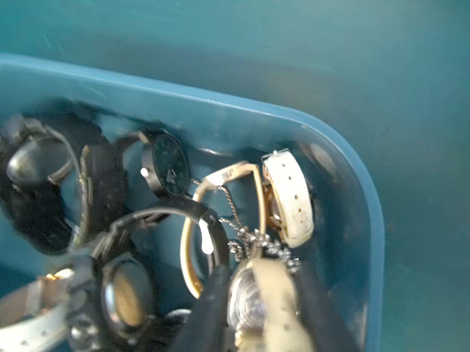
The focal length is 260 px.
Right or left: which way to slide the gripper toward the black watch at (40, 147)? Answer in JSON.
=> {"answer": "left"}
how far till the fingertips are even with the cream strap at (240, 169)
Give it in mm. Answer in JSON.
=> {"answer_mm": 66}
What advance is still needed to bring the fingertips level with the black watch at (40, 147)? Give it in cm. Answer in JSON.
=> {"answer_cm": 7.0}
